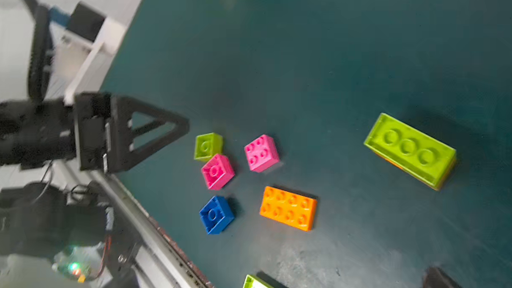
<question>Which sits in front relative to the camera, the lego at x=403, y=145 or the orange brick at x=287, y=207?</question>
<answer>the lego</answer>
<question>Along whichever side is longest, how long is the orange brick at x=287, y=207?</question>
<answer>approximately 63 millimeters</answer>
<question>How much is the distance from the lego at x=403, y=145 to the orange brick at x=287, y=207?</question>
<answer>approximately 138 millimeters</answer>
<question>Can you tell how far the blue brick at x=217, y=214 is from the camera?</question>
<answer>approximately 354 millimeters</answer>
